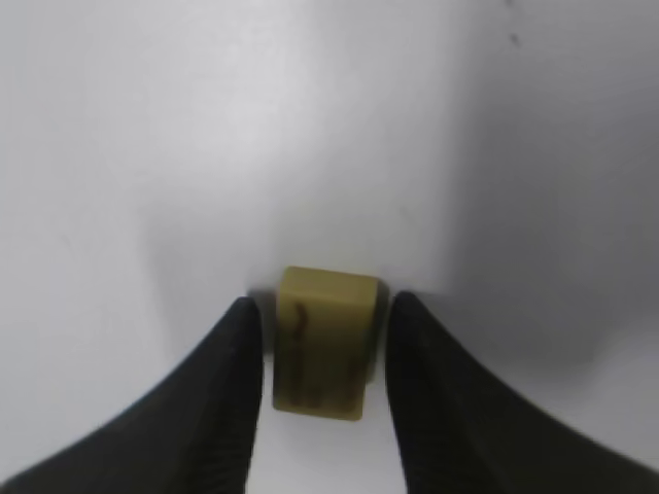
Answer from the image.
A grasp on the eraser requires a jaw opening of about 20 mm.
